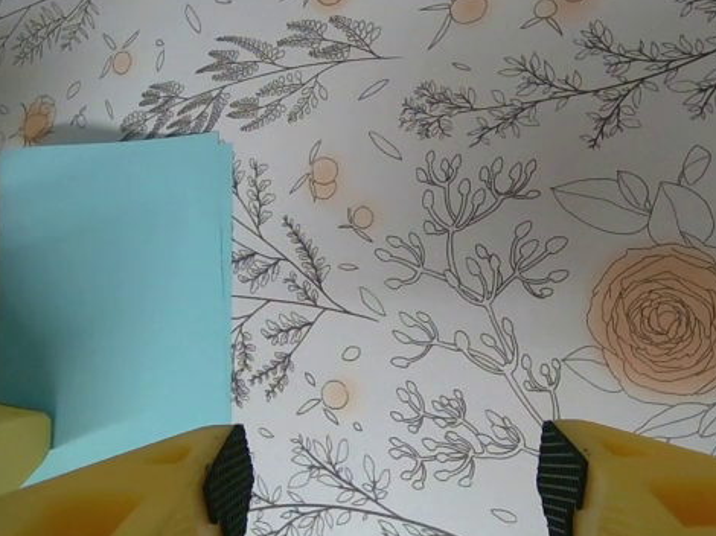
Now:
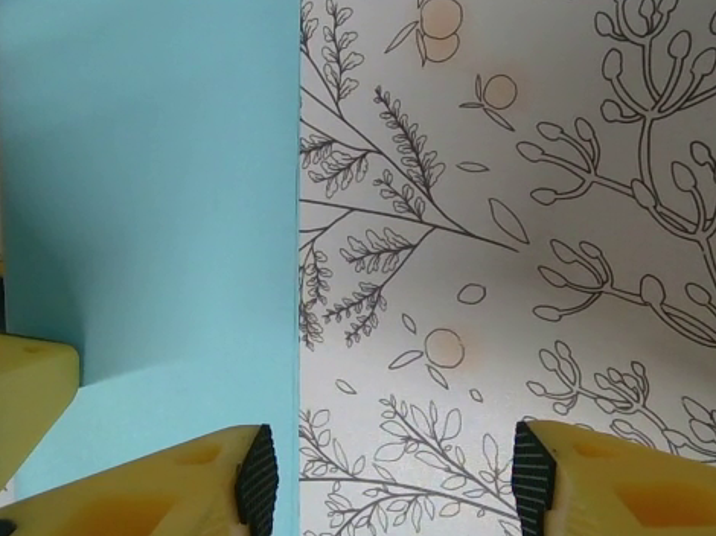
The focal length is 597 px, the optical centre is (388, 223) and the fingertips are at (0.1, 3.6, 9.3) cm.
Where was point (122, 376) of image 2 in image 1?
[85, 437]
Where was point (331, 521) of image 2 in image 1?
out of view
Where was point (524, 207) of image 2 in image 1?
[381, 292]
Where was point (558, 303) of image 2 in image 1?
[406, 355]
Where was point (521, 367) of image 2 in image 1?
[386, 402]
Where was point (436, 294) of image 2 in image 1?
[328, 356]
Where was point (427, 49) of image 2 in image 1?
[316, 191]
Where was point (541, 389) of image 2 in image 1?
[399, 416]
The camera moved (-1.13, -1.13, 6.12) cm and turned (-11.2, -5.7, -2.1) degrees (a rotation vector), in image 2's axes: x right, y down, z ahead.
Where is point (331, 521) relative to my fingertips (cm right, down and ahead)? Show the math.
Same point in image 1: out of view, so can't triangulate
Depth ≈ 14.6 cm
Right of the camera = (x − centre x) × depth ÷ focal length = (331 − 388) × 14.6 ÷ 597 = -1.4 cm
Down from the camera = (y − centre y) × depth ÷ focal length = (521 − 223) × 14.6 ÷ 597 = 7.3 cm
Offset = (right, down, depth) − fingertips = (-1.4, 7.3, 14.6) − (0.1, 3.6, 9.3) = (-1.5, 3.7, 5.3) cm
Would the fingertips close on that exact spot? no
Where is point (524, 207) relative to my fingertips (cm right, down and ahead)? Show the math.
Same point in image 1: (381, 292)
Lens distortion: small
Corrected for the turn = (381, 292) rotated by (11.2, 5.7, 2.1) degrees = (440, 176)
Disparity in x = 440 − 524 = -84 px
Pixels from centre = 440 − 388 = 52 px
Depth = (focal length × move right − pixels from centre × move ahead) ÷ disparity = (597 × (-1.13) − 52 × 6.12) ÷ (-84) = (-674.61 − 318.24) ÷ (-84) = -992.85 ÷ (-84) = 11.8 cm
Right of the camera = (x − centre x) × depth ÷ focal length = (524 − 388) × 11.8 ÷ 597 = 2.7 cm
Down from the camera = (y − centre y) × depth ÷ focal length = (207 − 223) × 11.8 ÷ 597 = -0.3 cm
Offset = (right, down, depth) − fingertips = (2.7, -0.3, 11.8) − (0.1, 3.6, 9.3) = (2.6, -3.9, 2.5) cm
Would the fingertips close on that exact spot? no
